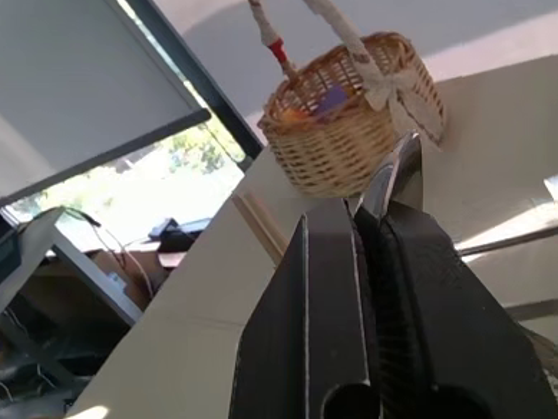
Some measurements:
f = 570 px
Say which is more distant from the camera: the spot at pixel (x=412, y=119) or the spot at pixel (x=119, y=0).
the spot at pixel (x=119, y=0)
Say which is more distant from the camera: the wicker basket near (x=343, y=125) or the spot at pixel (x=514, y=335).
the wicker basket near (x=343, y=125)
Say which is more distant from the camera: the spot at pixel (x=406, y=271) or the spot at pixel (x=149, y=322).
the spot at pixel (x=149, y=322)
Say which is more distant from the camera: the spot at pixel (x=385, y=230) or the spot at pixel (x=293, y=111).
the spot at pixel (x=293, y=111)
